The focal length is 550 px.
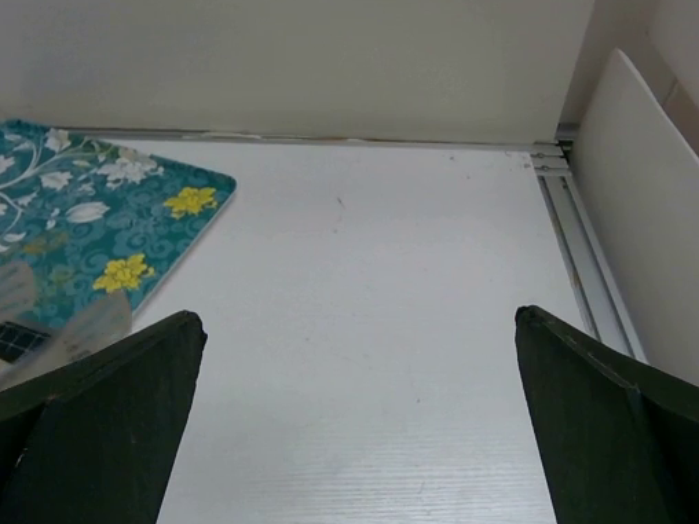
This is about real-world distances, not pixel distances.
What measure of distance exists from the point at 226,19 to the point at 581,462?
680 mm

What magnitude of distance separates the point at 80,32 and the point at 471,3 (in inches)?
19.04

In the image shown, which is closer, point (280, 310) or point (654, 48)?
point (280, 310)

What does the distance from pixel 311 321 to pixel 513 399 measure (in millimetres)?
208

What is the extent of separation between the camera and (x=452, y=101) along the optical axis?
28.84 inches

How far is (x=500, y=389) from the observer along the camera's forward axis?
500mm

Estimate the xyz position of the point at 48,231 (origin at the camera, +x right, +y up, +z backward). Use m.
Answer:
(-0.342, 0.035, -0.633)

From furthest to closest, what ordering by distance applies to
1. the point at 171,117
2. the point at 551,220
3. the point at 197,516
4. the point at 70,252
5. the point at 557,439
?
1. the point at 171,117
2. the point at 551,220
3. the point at 70,252
4. the point at 197,516
5. the point at 557,439

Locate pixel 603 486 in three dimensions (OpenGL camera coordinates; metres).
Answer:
(0.043, -0.038, -0.090)

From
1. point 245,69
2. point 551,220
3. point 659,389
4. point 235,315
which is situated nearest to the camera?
point 659,389

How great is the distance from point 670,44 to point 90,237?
2.321 ft

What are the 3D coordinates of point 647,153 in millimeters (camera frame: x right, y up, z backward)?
(333, 121, -586)

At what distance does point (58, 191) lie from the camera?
679mm

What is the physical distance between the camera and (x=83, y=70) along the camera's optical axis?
72.1 centimetres

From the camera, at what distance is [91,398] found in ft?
0.314

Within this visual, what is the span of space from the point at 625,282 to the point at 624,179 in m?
0.126

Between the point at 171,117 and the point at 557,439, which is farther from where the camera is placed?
the point at 171,117

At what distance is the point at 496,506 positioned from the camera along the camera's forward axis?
430mm

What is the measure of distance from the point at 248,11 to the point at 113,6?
0.162 meters

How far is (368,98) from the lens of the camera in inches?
28.89

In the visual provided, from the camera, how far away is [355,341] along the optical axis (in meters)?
0.535

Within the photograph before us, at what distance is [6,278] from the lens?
0.586m
